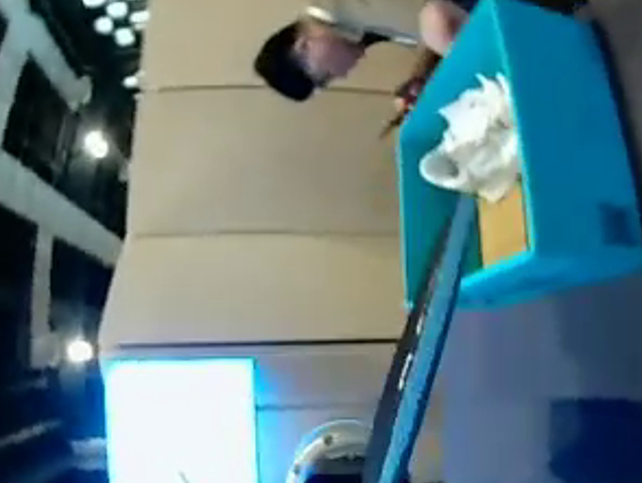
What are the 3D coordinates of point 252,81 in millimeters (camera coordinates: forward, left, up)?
(2402, 392, 877)

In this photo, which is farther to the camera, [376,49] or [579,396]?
[376,49]

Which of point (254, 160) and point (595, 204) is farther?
point (254, 160)

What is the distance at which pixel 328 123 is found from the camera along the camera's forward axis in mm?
2447

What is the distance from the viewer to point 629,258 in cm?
36.3

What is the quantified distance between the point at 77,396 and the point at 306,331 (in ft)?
13.886

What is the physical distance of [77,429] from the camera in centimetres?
466.1

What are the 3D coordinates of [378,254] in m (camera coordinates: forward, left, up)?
(2.317, -0.291, -0.065)

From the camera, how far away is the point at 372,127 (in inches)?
97.28

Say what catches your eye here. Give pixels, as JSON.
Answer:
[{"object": "insole", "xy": [409, 366]}]

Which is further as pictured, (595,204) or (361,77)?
(361,77)

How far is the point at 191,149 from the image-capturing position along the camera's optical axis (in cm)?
236.5

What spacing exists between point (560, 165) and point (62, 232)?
552.5 cm

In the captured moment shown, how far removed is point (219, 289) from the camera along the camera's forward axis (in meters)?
2.066

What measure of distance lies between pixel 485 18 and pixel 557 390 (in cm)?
46.2

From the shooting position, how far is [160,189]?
2.336 m

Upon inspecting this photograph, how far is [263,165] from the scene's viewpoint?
7.848 ft

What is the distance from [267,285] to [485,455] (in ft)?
5.022
